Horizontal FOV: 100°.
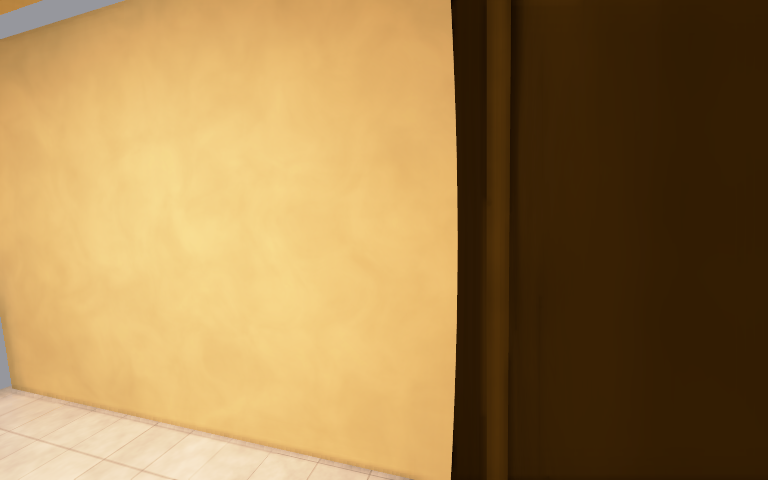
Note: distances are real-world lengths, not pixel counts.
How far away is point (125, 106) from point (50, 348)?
1940mm

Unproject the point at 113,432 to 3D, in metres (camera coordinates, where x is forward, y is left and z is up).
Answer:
(2.084, 1.731, -1.232)

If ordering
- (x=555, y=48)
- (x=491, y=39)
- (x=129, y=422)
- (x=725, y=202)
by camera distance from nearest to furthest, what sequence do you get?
(x=725, y=202), (x=555, y=48), (x=491, y=39), (x=129, y=422)

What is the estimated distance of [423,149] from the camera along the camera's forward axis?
145.0 centimetres

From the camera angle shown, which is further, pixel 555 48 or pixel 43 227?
pixel 43 227

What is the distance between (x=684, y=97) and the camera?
0.136 meters

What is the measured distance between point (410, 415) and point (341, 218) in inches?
40.74

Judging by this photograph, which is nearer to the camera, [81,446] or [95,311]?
[81,446]

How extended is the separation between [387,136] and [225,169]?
0.935 metres

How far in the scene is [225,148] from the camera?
1768 mm

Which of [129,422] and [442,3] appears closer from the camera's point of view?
[442,3]

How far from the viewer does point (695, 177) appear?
128 millimetres

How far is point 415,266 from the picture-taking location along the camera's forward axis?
1.522m

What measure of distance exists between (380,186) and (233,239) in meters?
0.909

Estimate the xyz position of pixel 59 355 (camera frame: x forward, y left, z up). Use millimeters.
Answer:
(2422, 2413, -859)

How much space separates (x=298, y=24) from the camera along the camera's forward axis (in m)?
1.561

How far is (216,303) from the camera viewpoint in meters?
1.910

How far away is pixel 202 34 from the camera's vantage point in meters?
1.730

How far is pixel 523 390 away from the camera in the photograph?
73.9cm

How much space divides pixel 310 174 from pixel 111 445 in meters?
2.052

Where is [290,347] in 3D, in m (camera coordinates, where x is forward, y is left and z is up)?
(1.787, 0.513, -0.590)

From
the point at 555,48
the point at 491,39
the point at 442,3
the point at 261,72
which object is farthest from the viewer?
the point at 261,72

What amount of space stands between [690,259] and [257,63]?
1926 mm
